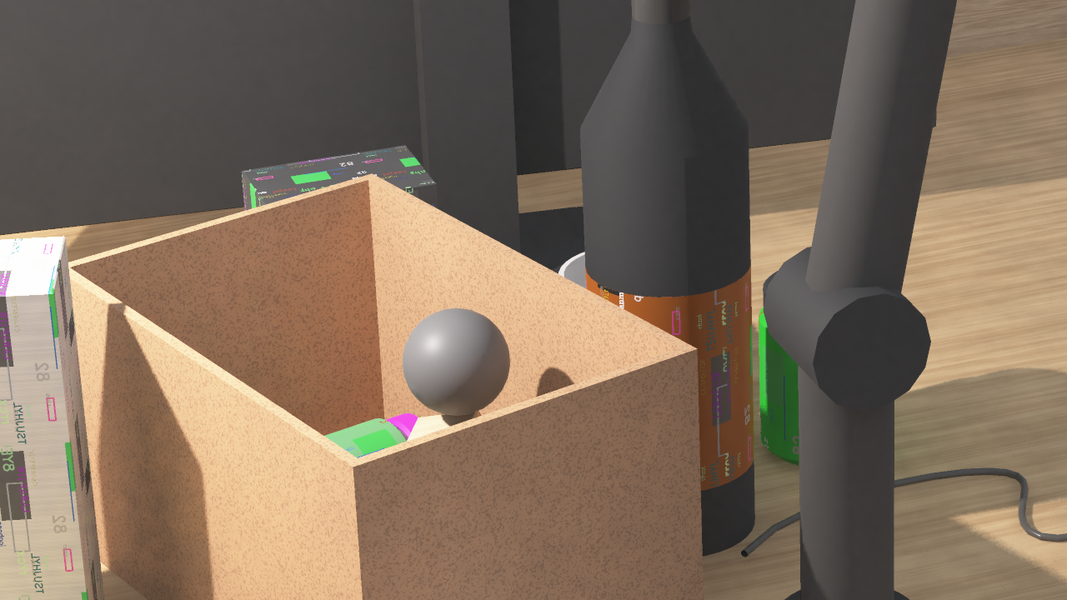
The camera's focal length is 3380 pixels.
**Which is closest to the camera between the bottle near x=679, y=235 and the monitor near x=354, y=86?**
the bottle

**Find the depth of point x=810, y=154. (in m)**
approx. 2.34 meters

**Along the viewing direction, how far away is the ball near x=456, y=362? (in m)**
approx. 1.71 meters

**How far back is point x=756, y=437 relative to point x=884, y=138, as seen by the camera? (in m)**
approx. 0.38 meters

**Using depth, how far is the ball near x=456, y=362 from point x=884, y=138? (in m)**
approx. 0.27 meters

**Between the bottle near x=679, y=235 and the monitor near x=354, y=86, what's the distance? (in m)**
approx. 0.41 meters

